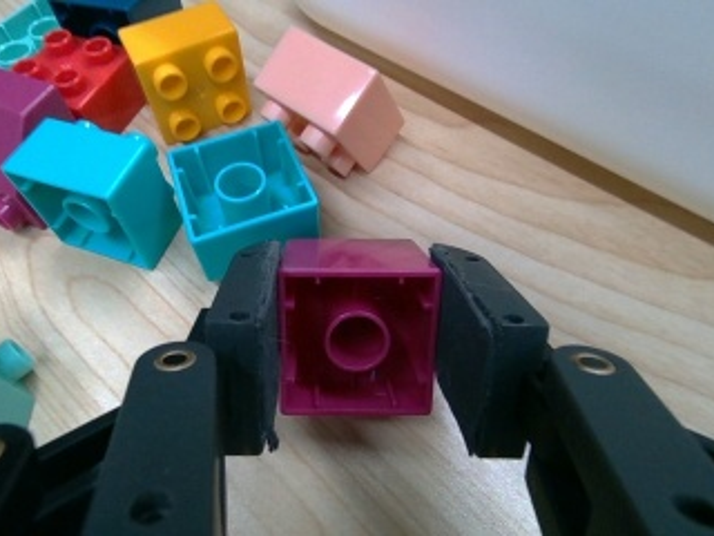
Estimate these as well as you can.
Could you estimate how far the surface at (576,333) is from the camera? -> 0.125 m or so.
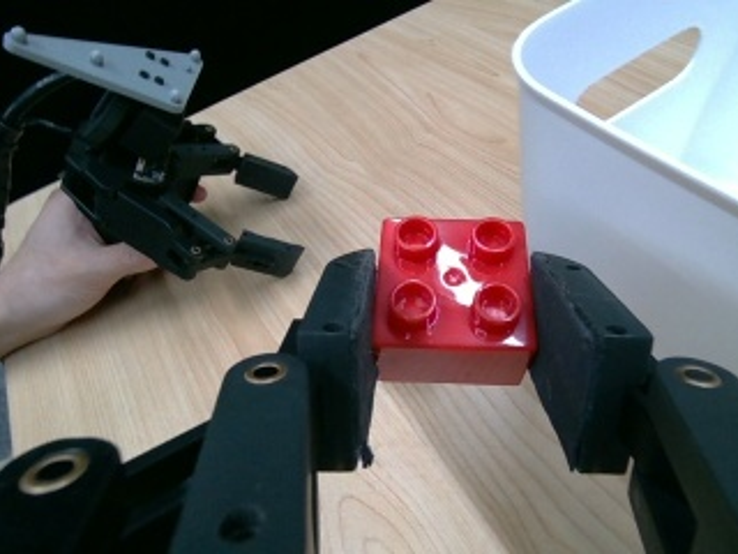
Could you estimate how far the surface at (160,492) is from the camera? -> 0.067 m or so.
